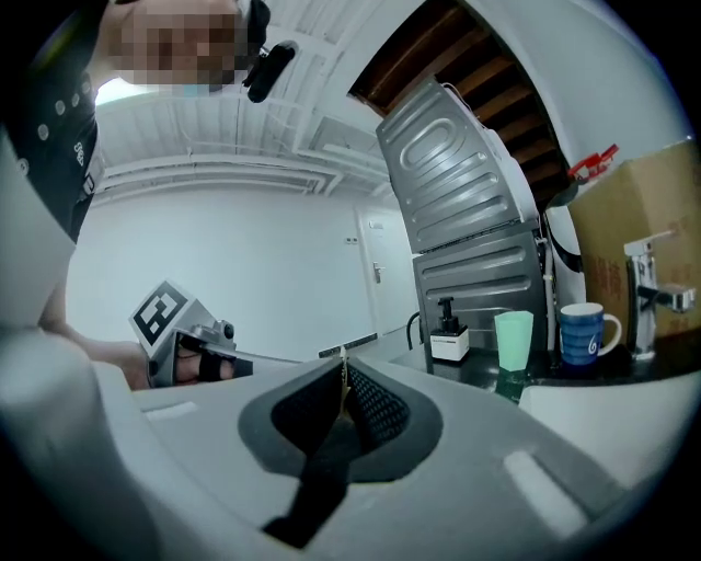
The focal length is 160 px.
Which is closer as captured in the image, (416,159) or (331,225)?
(416,159)

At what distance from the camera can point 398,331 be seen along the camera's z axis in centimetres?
250.3

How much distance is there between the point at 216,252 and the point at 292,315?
1.100 metres

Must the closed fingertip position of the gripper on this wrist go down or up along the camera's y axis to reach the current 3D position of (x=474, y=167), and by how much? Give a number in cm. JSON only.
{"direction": "up", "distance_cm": 44.8}

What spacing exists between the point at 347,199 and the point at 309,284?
1.457m

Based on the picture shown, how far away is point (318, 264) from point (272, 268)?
0.562 meters

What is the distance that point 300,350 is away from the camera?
1781 millimetres

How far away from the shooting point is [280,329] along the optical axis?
1717 millimetres

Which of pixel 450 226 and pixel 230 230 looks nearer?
pixel 450 226

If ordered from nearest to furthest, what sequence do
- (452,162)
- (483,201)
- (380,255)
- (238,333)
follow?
(483,201)
(452,162)
(238,333)
(380,255)

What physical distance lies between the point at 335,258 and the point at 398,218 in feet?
5.165

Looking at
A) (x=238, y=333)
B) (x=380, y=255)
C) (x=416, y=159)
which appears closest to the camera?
(x=416, y=159)

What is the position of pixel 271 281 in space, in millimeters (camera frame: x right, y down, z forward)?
(-866, 49, 1754)

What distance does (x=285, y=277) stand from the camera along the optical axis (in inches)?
72.20

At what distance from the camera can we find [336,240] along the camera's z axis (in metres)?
2.248

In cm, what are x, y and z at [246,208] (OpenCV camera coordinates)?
(-121.3, -81.3, 172.1)

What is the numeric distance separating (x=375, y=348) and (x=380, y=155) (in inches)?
104.54

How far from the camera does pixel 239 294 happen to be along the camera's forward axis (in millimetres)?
1567

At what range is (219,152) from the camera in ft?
4.531

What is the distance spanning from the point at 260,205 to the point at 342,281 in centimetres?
142.0

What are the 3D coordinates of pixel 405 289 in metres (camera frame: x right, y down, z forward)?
(0.974, 0.224, 2.723)

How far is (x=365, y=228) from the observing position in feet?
8.272

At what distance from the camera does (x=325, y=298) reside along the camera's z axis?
6.674 feet

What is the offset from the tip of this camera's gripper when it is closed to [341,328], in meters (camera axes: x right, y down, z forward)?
(-0.087, 0.609, 1.962)

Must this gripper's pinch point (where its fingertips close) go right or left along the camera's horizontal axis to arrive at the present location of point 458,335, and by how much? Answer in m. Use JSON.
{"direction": "right", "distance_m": 0.227}

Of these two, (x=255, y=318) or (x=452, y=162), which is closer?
(x=452, y=162)

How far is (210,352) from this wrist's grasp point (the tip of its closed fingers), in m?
0.110
